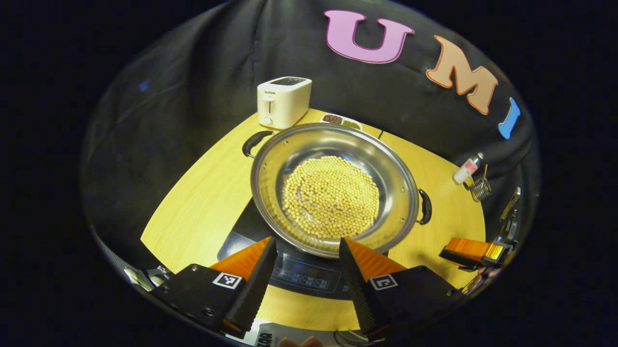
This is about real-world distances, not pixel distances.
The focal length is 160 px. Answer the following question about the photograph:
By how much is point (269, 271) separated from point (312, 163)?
25.5 cm

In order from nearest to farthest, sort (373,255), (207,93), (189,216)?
(373,255), (189,216), (207,93)

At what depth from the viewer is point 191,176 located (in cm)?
31.1

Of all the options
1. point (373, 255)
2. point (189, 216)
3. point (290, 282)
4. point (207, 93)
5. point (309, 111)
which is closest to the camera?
point (373, 255)

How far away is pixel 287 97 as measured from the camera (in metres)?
0.372

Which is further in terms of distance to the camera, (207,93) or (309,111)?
(309,111)

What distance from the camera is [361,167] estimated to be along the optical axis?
1.084 feet

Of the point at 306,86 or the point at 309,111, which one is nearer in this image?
the point at 306,86

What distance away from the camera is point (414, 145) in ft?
1.823

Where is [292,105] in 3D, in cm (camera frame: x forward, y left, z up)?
(40.8, 5.1, 24.2)

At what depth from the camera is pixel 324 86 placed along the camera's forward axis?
531 millimetres

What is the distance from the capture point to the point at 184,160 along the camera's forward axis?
1.536ft

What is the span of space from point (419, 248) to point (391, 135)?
516 millimetres

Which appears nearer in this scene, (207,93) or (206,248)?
(206,248)

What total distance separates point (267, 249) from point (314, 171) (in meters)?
0.220

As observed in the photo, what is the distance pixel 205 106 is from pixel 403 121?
786mm

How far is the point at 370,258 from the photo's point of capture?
3.86 inches

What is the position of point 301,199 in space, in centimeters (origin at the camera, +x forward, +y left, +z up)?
(27.4, 1.6, -4.5)

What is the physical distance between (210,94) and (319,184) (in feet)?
1.831

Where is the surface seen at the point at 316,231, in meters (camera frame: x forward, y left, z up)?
(0.239, -0.011, -0.100)

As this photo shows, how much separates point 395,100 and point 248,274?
0.670 m

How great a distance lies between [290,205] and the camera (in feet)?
0.858

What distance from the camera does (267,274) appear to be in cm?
9.8
